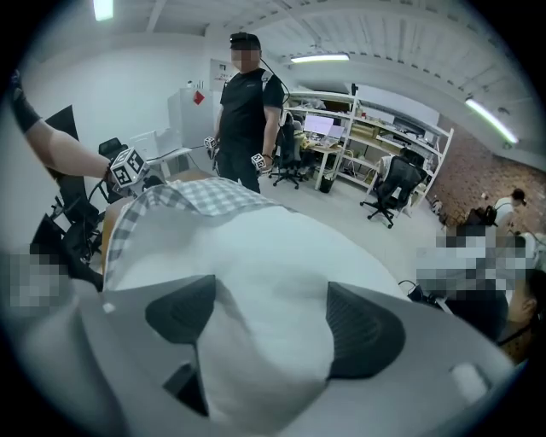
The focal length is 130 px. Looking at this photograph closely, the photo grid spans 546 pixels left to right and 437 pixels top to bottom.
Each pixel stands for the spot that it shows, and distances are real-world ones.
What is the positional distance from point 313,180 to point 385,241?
5.822ft

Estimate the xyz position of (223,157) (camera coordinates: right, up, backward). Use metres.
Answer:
(-0.445, 0.486, -1.037)

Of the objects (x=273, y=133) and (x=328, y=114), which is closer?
(x=273, y=133)

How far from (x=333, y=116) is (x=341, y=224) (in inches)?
100.78

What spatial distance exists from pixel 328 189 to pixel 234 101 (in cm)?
208.3

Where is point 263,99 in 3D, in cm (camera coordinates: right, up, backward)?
(-7.2, 79.2, -72.2)

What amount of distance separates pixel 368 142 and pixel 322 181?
139.2 centimetres

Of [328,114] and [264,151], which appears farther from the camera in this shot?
[328,114]

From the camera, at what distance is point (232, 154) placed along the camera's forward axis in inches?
38.57

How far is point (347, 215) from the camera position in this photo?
1885mm

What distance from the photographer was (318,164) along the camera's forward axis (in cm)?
249.4

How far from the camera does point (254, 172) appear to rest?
3.424 feet

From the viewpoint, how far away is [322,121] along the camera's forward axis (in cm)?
229.5

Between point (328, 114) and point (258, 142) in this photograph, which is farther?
point (328, 114)

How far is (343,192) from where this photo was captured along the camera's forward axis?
2.360 metres

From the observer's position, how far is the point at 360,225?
1.739 metres

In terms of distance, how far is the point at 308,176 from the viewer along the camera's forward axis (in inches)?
104.98
